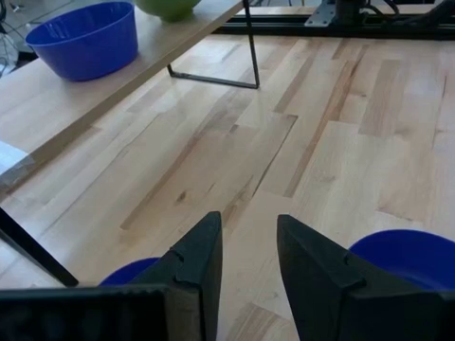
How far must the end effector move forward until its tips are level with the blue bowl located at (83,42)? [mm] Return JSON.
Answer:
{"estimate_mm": 213}
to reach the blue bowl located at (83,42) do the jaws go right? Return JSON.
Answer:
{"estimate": false}
